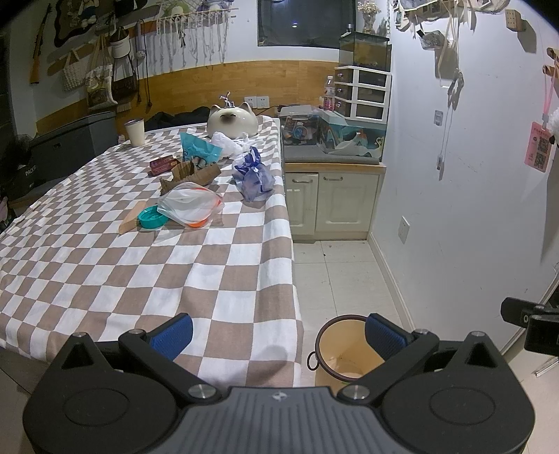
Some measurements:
### What's the distance to pixel (289,311) from the camera position? Answer in mm. Use a full sentence.
From where the picture was taken, pixel (289,311) is about 205 millimetres away.

### Please tell me the depth of pixel (152,139) as seen from the camera. Answer in mm. Use a full sentence.
Judging by eye, pixel (152,139) is 918 millimetres from the camera.

### Checking: how far is pixel (317,278) from pixel (152,139)? Answer in mm. Use a full sentence.
A straight line from pixel (317,278) to pixel (152,139) would be 1035 millimetres long.

### Estimate, in the real 3D scene, the distance from pixel (201,66) to pixel (289,311). Answer in mm. Use a full sentence.
The real-world distance between pixel (201,66) and pixel (289,311) is approximately 1917 millimetres.

### Which is closer to where the photo was taken from, pixel (200,285) or pixel (201,66)? Use a full sentence.
Of pixel (201,66) and pixel (200,285), the one nearer the lens is pixel (200,285).

### Could you work out the distance between pixel (450,186) and pixel (315,192)? Answer in mm. Use a full sentence.
The distance from pixel (450,186) to pixel (315,192) is 809 millimetres.

### Depth of pixel (317,278) from the viewer? Answer in mm. Use a full sentence.
Pixel (317,278) is at a depth of 1357 millimetres.

### camera to pixel (315,192) distance pls
Answer in mm. Use a full sentence.
Looking through the camera, pixel (315,192) is about 1409 millimetres away.

